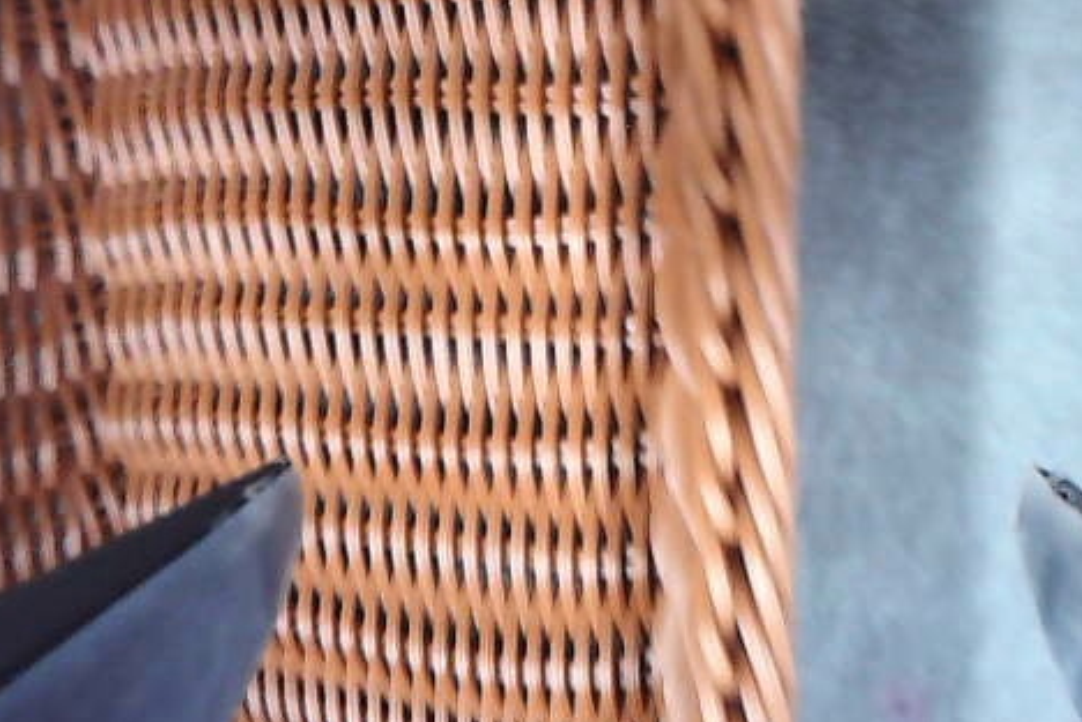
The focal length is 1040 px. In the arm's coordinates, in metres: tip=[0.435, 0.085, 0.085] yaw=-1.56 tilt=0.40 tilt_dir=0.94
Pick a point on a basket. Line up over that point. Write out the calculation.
Basket: at (364, 123)
Where the gripper would land: (798, 378)
Gap right in the image ≈ -0.082 m
Gap up in the image ≈ 0.047 m
Image right, in the arm's axes = (cos(yaw), sin(yaw)) = (cos(-1.56), sin(-1.56)) = (0.011, -1.000)
Image up, in the arm's axes = (-sin(yaw), cos(yaw)) = (1.000, 0.011)
Move = gap right * image right + gap up * image up = -0.082 * (0.011, -1.000) + 0.047 * (1.000, 0.011) = (0.046, 0.083) m
Goal = tip + move = (0.435, 0.085) + (0.046, 0.083) = (0.481, 0.168) m
Length of the move = sqrt(0.046^2 + 0.083^2) = 0.095 m
Already lined up (within 0.02 m)? 0.095 >= 0.02, so no
